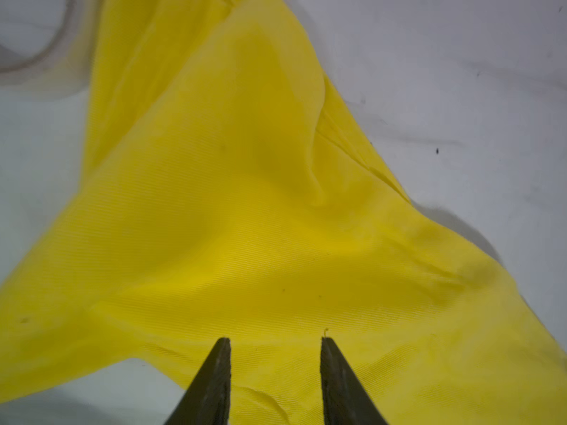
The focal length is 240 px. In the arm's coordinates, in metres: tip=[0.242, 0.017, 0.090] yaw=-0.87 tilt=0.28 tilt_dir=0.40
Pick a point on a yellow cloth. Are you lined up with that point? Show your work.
Yellow cloth: pixel (245, 133)
Where the gripper would land: (253, 274)
Error right in the picture ≈ -0.005 m
Error up in the picture ≈ 0.083 m
Picture right, in the arm's axes = (cos(yaw), sin(yaw)) = (cos(-0.87), sin(-0.87)) = (0.645, -0.764)
Picture up, in the arm's axes = (-sin(yaw), cos(yaw)) = (0.764, 0.645)
Move = error right * picture right + error up * picture up = -0.005 * (0.645, -0.764) + 0.083 * (0.764, 0.645) = (0.060, 0.057) m
Target = tip + move = (0.242, 0.017) + (0.060, 0.057) = (0.302, 0.074) m
Distance to move = sqrt(0.060^2 + 0.057^2) = 0.083 m
Lined up (within 0.02 m)? 0.083 >= 0.02, so no
